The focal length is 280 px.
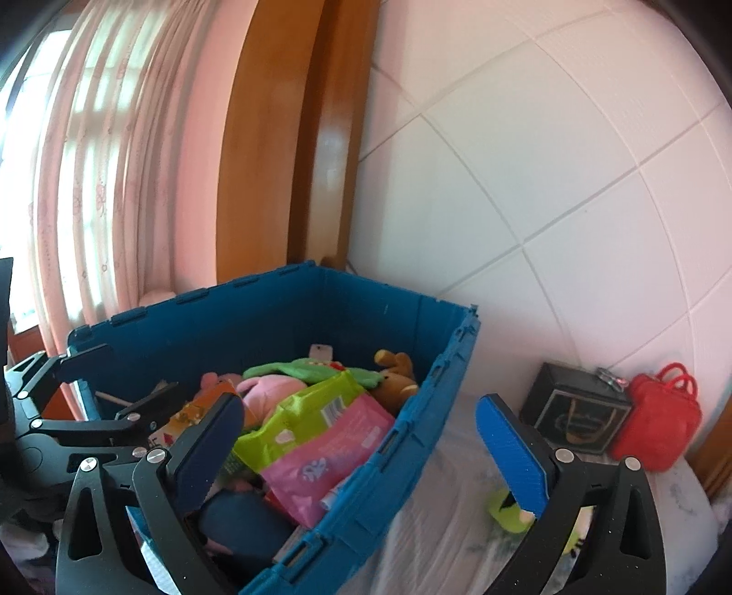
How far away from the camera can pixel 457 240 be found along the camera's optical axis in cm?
63.4

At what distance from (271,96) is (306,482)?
802 mm

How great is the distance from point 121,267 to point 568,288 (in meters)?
1.510

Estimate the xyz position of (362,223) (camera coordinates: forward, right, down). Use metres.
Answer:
(0.719, 0.003, -0.234)

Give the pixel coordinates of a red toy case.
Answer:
(659, 424)

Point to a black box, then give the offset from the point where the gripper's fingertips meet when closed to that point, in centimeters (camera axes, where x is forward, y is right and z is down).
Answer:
(576, 416), offset (35.6, 49.9, 20.6)

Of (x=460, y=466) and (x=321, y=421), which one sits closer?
(x=321, y=421)

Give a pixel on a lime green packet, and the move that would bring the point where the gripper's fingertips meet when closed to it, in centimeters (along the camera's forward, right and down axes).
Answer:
(301, 416), offset (11.4, -5.6, 5.9)

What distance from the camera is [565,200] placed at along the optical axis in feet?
1.608

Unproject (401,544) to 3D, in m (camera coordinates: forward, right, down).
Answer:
(0.328, 0.062, 0.362)

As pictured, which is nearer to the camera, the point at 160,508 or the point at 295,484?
the point at 160,508

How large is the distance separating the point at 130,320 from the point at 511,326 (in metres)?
0.772

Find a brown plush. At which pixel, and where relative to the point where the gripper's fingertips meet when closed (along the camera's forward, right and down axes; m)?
(396, 377), offset (0.298, 0.054, 0.065)

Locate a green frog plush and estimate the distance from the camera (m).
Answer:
(508, 508), 0.341 m

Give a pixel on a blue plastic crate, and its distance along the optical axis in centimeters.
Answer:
[412,444], 19.9 centimeters

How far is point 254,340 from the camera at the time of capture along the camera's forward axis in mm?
525

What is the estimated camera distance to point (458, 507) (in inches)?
15.63

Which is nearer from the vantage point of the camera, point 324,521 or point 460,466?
point 324,521

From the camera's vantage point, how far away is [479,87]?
480mm

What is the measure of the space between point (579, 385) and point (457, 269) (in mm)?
415

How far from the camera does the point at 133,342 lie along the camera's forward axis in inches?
11.94

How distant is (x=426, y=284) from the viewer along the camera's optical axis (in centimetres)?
69.8

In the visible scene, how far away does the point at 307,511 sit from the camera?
177 millimetres
